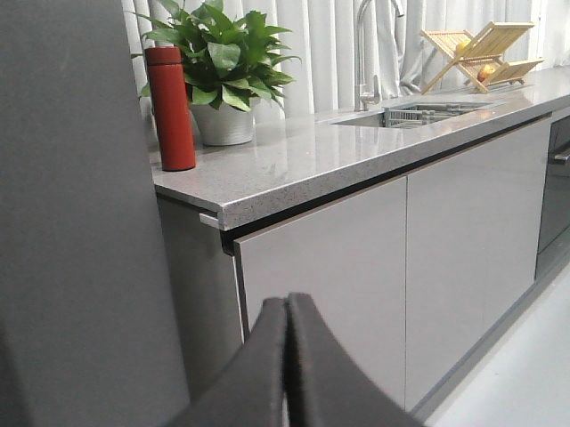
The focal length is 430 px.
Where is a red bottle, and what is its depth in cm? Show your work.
Position in the image: (170, 107)
Endpoints: (161, 46), (180, 170)
Size in pixels = √((180 - 161)² + (170 - 46)²) = 125 px
True size ≈ 23.0 cm
Distance from the camera = focal length · true size / size in pixels = 430 · 23.0 / 125 = 79.1 cm
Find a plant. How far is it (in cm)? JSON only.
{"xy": [223, 63], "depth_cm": 93.2}
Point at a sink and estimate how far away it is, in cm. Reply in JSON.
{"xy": [419, 111], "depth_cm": 152.8}
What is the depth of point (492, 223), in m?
1.39
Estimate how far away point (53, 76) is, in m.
0.45
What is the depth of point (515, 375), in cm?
151.2
